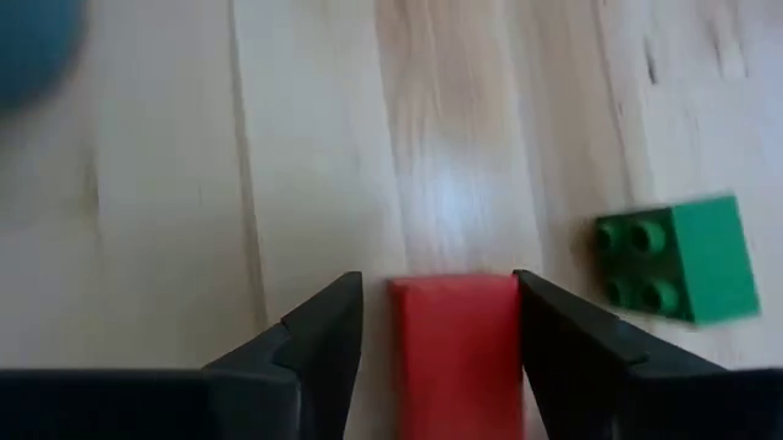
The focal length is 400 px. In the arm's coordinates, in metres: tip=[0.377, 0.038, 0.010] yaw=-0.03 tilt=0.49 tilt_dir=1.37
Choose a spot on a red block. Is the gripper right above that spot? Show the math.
Red block: pixel (456, 348)
Going straight down, the gripper lands at: (434, 290)
Offset right in the image ≈ 0.002 m
Offset up in the image ≈ -0.012 m
Image right, in the arm's axes = (cos(yaw), sin(yaw)) = (cos(-0.03), sin(-0.03)) = (1.000, -0.030)
Image up, in the arm's axes = (-sin(yaw), cos(yaw)) = (0.030, 1.000)
Move = offset right × image right + offset up × image up = 0.002 × (1.000, -0.030) + (-0.012) × (0.030, 1.000) = (0.002, -0.012) m
New position = tip + move = (0.377, 0.038) + (0.002, -0.012) = (0.379, 0.026) m
Distance to move = √(0.002² + (-0.012)²) = 0.012 m
Lined up (within 0.02 m)? 0.012 < 0.02, so yes
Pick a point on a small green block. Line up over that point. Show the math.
Small green block: pixel (682, 259)
Going straight down, the gripper lands at: (434, 290)
Offset right in the image ≈ 0.059 m
Offset up in the image ≈ 0.008 m
Image right, in the arm's axes = (cos(yaw), sin(yaw)) = (cos(-0.03), sin(-0.03)) = (1.000, -0.030)
Image up, in the arm's axes = (-sin(yaw), cos(yaw)) = (0.030, 1.000)
Move = offset right × image right + offset up × image up = 0.059 × (1.000, -0.030) + 0.008 × (0.030, 1.000) = (0.059, 0.006) m
New position = tip + move = (0.377, 0.038) + (0.059, 0.006) = (0.436, 0.044) m
Distance to move = √(0.059² + 0.006²) = 0.059 m
Lined up already (within 0.02 m)? 0.059 ≥ 0.02, so no
